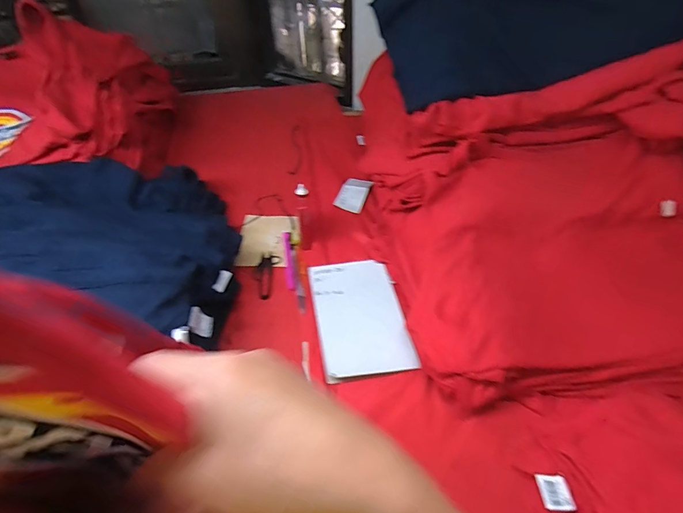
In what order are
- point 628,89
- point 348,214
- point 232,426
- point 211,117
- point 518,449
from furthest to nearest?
point 211,117, point 348,214, point 628,89, point 518,449, point 232,426

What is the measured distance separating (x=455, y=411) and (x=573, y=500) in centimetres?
14.0

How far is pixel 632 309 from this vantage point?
51.4cm

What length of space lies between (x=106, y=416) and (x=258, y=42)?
145.9 cm

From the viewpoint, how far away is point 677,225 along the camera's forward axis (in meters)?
0.572

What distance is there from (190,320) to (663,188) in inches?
27.89

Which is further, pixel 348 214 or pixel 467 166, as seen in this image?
pixel 348 214

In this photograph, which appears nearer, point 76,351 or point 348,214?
point 76,351

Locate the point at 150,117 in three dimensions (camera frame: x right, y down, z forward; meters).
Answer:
(-0.398, -0.288, 0.784)

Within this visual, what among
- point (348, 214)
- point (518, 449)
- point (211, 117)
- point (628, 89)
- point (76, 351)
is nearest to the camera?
point (76, 351)

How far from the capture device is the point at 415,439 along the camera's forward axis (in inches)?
17.94

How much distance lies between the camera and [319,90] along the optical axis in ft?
3.439

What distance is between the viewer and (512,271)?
54.5 centimetres

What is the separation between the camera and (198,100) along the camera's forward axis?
101.7cm

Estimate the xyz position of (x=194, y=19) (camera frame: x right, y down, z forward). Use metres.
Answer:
(-0.492, -0.795, 1.266)

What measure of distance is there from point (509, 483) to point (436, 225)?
343 millimetres

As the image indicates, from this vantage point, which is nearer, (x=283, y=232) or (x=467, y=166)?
(x=467, y=166)

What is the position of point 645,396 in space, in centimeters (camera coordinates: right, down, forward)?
(35.8, 16.4, 44.3)

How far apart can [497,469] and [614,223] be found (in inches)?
16.11

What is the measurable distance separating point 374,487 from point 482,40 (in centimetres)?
60.7

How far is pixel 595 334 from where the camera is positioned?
0.495 meters

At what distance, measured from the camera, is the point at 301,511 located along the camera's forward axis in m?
0.138

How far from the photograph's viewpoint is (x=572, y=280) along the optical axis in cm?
54.4
